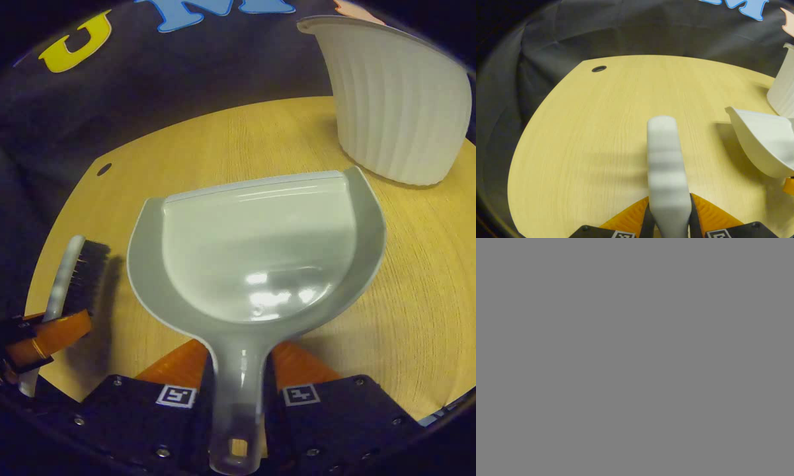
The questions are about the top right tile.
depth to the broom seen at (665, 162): 116 millimetres
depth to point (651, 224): 76 millimetres
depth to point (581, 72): 513 millimetres
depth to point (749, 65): 497 millimetres
